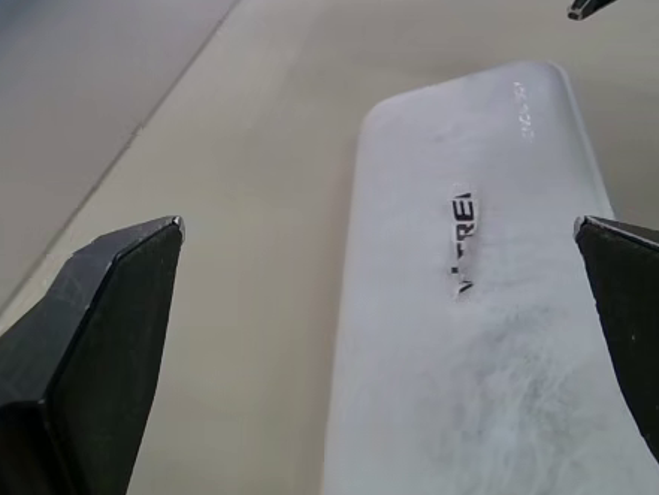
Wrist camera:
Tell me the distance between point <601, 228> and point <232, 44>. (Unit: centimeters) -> Approximately 29.1 cm.
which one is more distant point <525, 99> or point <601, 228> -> Point <525, 99>.
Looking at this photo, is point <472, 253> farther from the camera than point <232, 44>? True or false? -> False.
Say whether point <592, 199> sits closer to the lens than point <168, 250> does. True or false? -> False.
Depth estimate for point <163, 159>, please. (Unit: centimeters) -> Approximately 28.1 cm.
